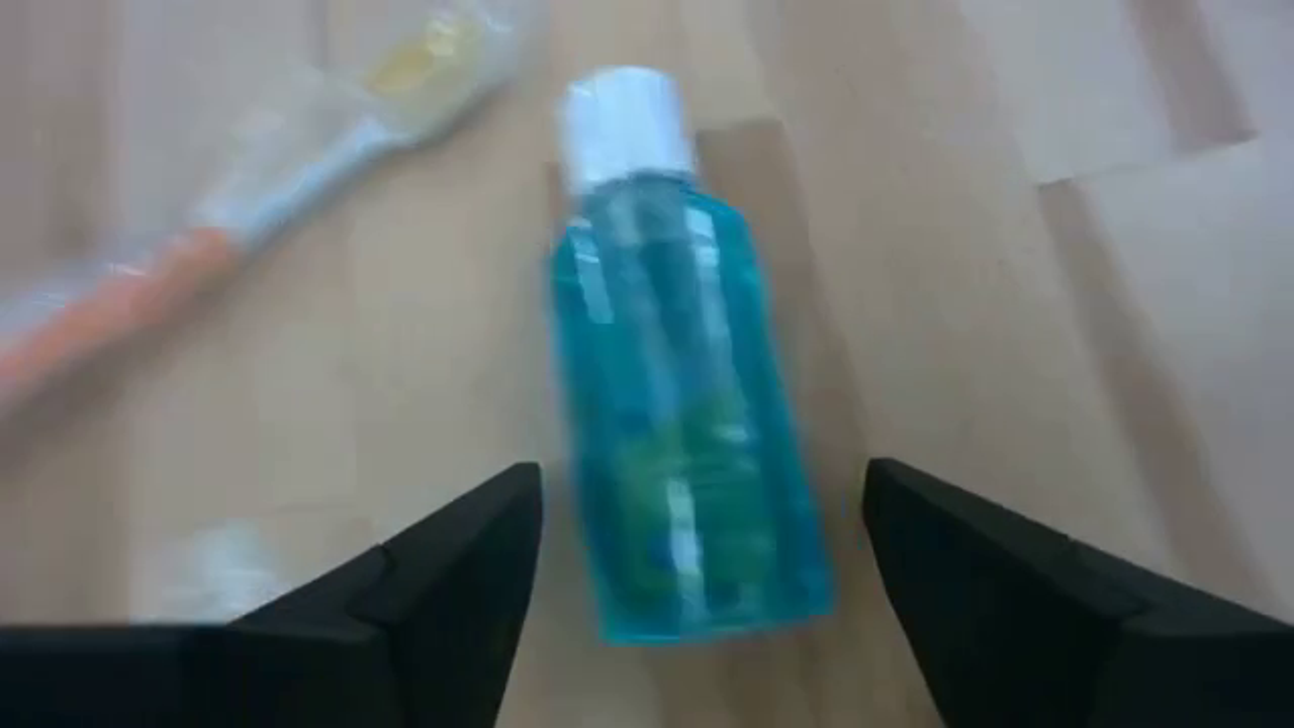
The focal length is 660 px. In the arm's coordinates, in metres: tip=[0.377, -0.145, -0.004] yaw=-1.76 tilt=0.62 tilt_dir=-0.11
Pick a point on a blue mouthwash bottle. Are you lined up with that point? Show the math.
Blue mouthwash bottle: pixel (684, 405)
Where the gripper would land if lowered vertically: (711, 484)
Offset right in the picture ≈ -0.004 m
Offset up in the picture ≈ 0.008 m
Picture right, in the arm's axes = (cos(yaw), sin(yaw)) = (cos(-1.76), sin(-1.76)) = (-0.188, -0.982)
Picture up, in the arm's axes = (-sin(yaw), cos(yaw)) = (0.982, -0.188)
Move = offset right × picture right + offset up × picture up = -0.004 × (-0.188, -0.982) + 0.008 × (0.982, -0.188) = (0.009, 0.002) m
Goal = tip + move = (0.377, -0.145) + (0.009, 0.002) = (0.386, -0.143) m
Length of the move = √(0.009² + 0.002²) = 0.009 m
Lined up (within 0.02 m)? 0.009 < 0.02, so yes
